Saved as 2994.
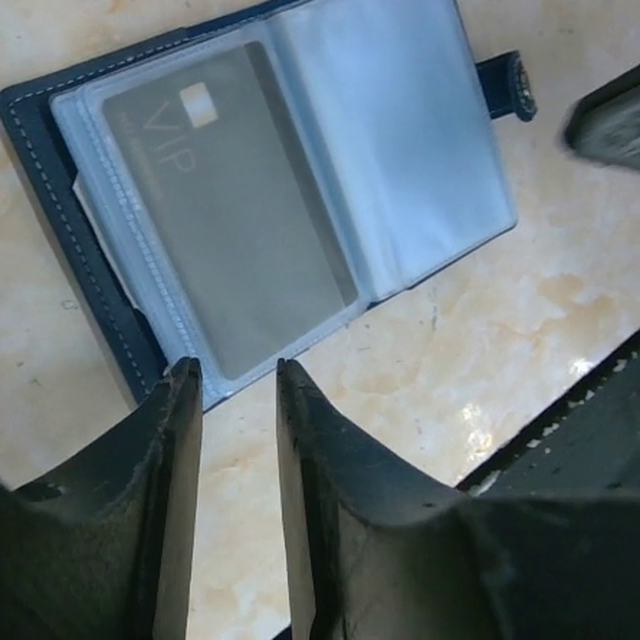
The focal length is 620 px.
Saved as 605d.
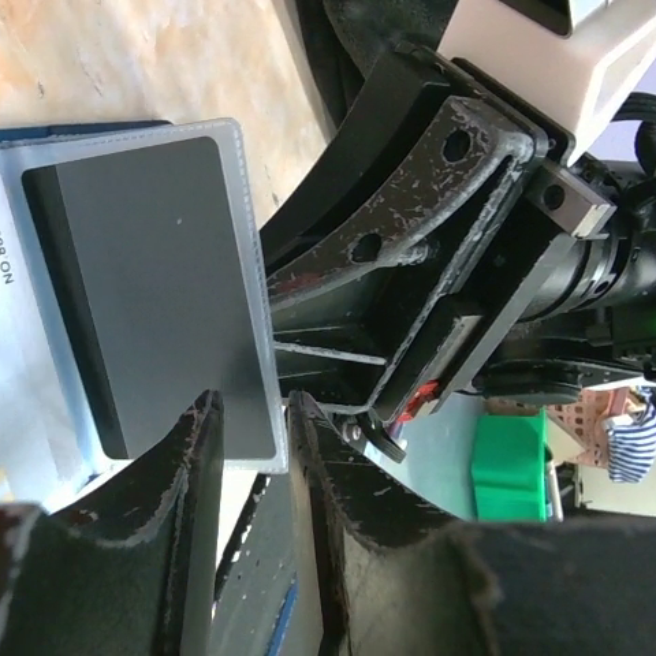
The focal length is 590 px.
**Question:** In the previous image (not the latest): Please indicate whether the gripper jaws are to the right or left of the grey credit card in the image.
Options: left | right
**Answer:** right

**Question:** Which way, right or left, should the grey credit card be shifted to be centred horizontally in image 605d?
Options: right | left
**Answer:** right

